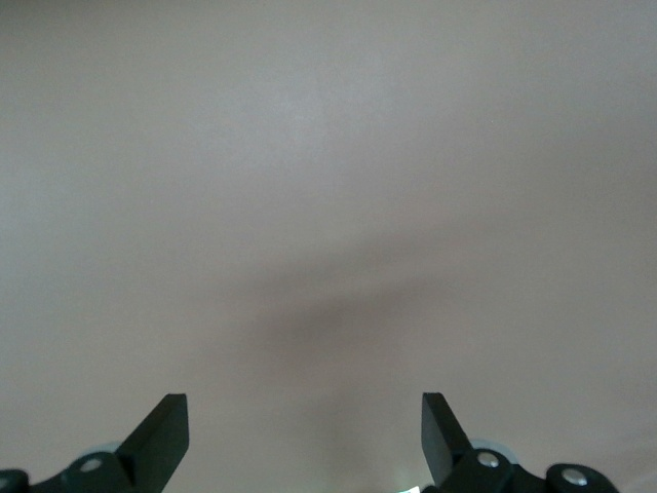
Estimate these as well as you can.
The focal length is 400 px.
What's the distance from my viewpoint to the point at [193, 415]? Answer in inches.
25.0in
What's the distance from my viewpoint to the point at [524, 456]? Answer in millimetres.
654mm
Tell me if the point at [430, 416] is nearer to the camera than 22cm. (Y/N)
Y
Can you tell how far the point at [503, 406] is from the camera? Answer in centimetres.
63.8cm
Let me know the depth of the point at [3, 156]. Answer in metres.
0.552m
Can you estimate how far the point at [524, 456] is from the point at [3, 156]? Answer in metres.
0.916m
